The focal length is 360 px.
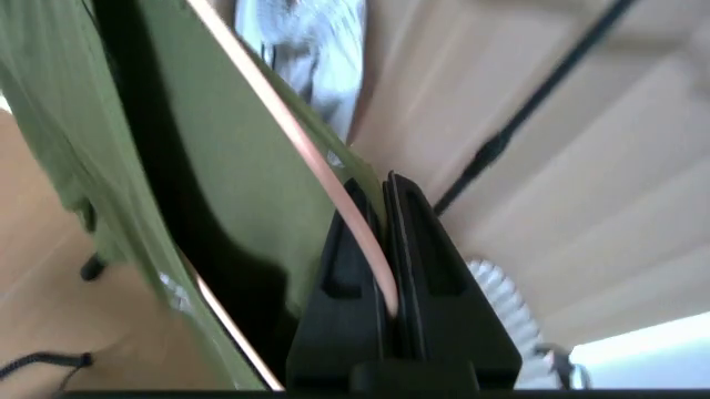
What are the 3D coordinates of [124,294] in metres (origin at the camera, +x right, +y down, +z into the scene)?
(-0.614, 0.261, 0.972)

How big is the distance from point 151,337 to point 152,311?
0.07 metres

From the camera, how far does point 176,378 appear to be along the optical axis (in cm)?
90.5

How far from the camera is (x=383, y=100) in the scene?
842mm

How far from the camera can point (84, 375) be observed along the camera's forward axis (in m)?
0.85

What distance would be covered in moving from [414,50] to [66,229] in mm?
1043

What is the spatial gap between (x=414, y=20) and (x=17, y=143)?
1212 mm

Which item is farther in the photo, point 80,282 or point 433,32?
point 80,282

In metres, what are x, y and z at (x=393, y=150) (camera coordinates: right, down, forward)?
(0.108, -0.125, 0.946)

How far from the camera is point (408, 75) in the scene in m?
0.78

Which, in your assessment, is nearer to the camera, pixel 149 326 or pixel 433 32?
pixel 433 32

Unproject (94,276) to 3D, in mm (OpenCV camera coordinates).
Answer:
(-693, 212, 967)

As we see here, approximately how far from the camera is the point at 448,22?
66.7 centimetres

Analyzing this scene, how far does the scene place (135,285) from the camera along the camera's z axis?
0.99 metres

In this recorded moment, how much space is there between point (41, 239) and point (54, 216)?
0.07m

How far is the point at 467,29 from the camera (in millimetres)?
669

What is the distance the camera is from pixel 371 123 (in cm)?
89.7

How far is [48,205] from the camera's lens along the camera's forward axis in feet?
3.35

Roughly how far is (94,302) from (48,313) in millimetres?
97

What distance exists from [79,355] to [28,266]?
28.2cm
